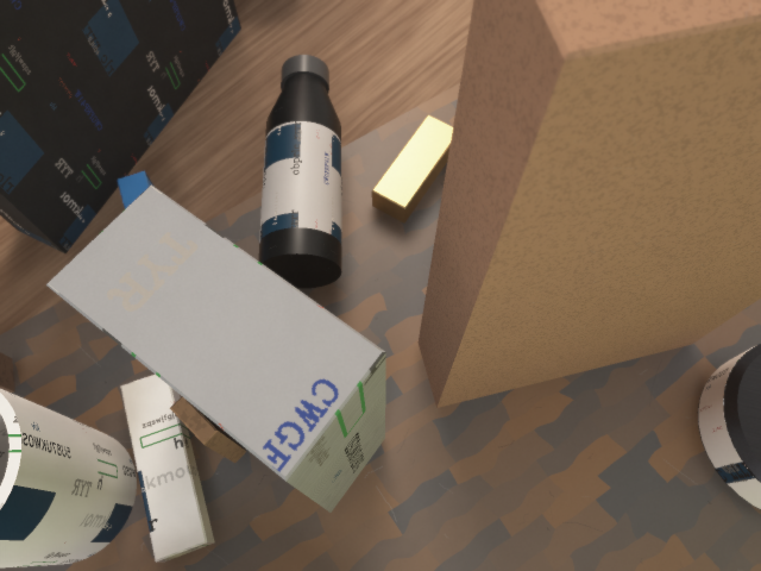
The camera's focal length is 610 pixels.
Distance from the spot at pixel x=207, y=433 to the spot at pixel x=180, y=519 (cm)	5.9 centimeters
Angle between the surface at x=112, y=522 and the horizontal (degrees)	89°
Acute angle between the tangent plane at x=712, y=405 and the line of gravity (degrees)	0°
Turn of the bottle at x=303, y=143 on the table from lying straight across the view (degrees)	88°
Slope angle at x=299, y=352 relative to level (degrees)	0°
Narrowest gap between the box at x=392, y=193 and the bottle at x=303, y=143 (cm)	1.8 centimeters
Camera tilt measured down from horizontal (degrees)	66°
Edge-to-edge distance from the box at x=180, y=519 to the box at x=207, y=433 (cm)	0.8 centimeters
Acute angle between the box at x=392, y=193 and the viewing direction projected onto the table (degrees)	33°
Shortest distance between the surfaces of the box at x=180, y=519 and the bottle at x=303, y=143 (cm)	6.9 centimeters
